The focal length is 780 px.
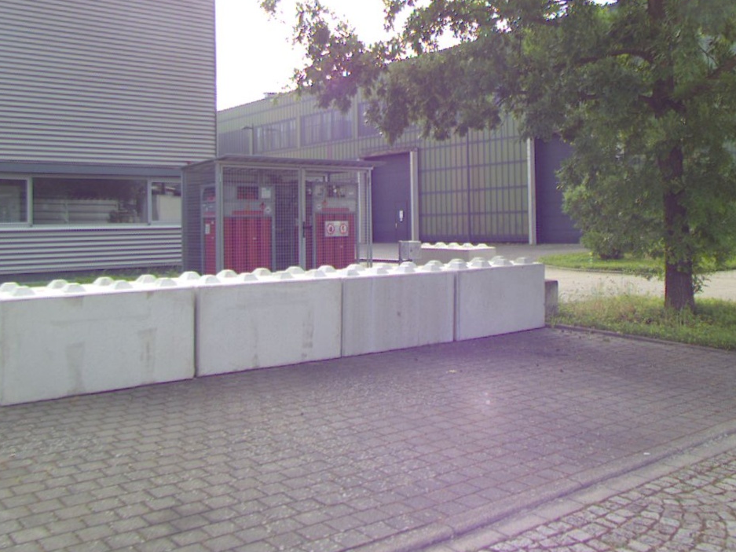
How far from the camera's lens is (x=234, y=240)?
40.7ft

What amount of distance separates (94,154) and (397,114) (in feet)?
31.9

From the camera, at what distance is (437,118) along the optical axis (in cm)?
1101

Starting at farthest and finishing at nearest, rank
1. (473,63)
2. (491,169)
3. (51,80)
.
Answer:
(491,169) > (51,80) > (473,63)

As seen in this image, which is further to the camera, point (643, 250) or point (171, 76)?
point (171, 76)

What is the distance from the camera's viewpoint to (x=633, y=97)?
10.0m

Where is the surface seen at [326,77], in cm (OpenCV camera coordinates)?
(-57, -259, 1034)

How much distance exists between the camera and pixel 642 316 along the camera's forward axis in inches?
400

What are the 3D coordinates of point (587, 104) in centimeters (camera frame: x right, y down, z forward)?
(304, -229, 1060)

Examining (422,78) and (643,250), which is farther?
(643,250)

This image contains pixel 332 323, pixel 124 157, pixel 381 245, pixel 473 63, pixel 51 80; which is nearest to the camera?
pixel 332 323

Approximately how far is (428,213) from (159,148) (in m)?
25.5

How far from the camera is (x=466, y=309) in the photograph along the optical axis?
30.0 feet

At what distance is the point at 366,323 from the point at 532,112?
303 centimetres

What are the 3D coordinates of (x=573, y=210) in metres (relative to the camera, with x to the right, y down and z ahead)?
(6.36, -1.98, 24.02)

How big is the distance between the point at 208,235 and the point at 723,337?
7.70 m

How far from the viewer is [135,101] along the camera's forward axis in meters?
17.8

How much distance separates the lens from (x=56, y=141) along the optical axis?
16.8 m

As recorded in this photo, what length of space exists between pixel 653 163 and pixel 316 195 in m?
5.49

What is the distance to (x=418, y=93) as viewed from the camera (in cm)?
900

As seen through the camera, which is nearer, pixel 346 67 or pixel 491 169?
pixel 346 67

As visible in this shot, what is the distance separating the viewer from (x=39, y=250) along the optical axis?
1669cm

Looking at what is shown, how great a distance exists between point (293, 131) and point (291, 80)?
4310 centimetres
